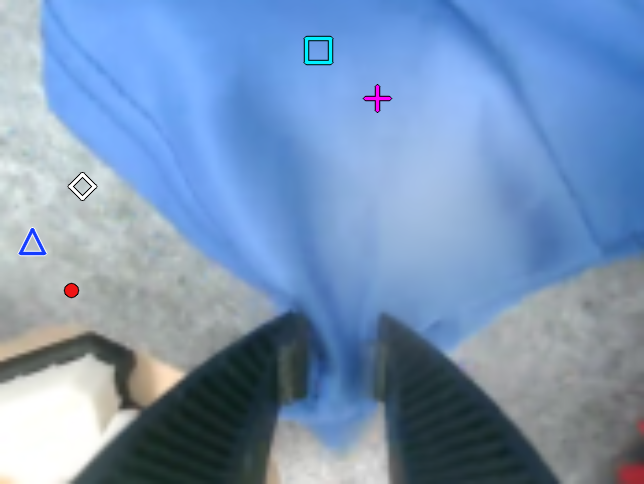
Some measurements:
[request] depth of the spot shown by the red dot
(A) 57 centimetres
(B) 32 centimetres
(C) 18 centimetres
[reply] (C) 18 centimetres
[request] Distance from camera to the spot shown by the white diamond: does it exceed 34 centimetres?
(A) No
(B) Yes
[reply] (A) No
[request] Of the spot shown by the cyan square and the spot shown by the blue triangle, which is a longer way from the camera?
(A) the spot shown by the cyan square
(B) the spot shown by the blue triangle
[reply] (B) the spot shown by the blue triangle
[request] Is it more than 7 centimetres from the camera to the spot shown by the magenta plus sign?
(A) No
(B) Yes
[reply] (B) Yes
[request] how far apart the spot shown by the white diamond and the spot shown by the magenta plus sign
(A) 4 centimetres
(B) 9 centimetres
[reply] (B) 9 centimetres
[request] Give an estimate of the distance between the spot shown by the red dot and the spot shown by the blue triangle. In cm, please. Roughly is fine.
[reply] 2 centimetres
